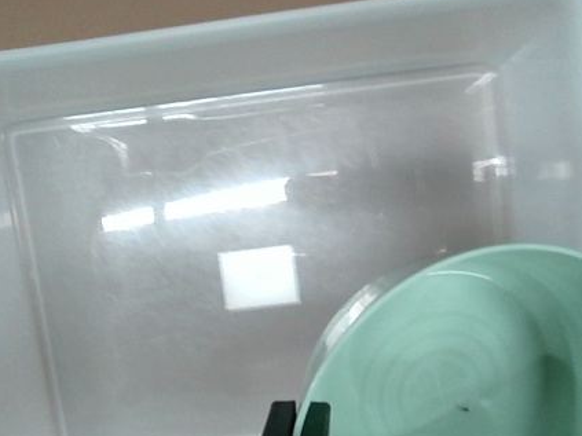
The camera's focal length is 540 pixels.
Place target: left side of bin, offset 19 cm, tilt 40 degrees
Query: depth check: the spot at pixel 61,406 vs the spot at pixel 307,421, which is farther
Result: Probably the spot at pixel 61,406.
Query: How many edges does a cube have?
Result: Twelve edges
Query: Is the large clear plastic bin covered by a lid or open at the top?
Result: The bin is open at the top.
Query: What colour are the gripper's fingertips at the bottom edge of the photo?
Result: The gripper's fingertips are black.
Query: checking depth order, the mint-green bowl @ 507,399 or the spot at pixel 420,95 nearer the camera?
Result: The mint-green bowl @ 507,399 is nearer.
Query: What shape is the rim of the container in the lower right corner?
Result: The rim is round.
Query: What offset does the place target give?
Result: The place target gives an offset of 19 cm.
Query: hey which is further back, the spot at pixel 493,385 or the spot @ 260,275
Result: The more distant is the spot @ 260,275.
